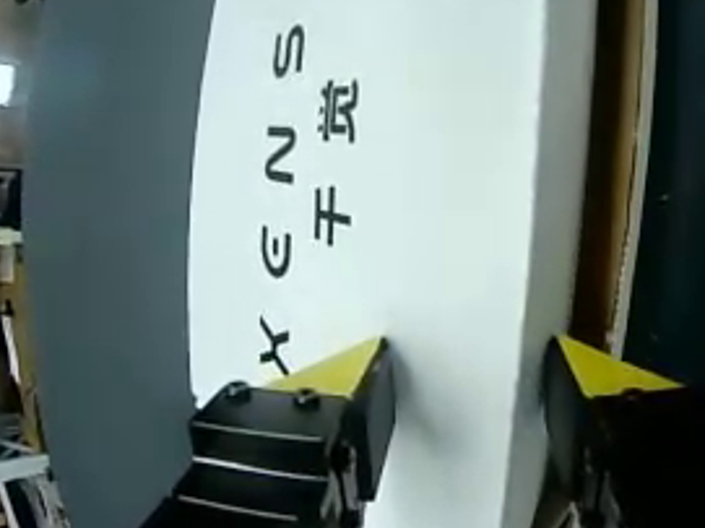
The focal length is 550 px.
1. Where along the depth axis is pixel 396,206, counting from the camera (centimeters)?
12.0cm.
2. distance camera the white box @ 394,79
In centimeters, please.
11.6cm.
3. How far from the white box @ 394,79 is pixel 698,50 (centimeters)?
8.3cm.
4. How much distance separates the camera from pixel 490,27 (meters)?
0.096m.
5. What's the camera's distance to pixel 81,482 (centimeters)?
51.0cm.
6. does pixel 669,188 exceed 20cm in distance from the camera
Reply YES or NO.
NO.
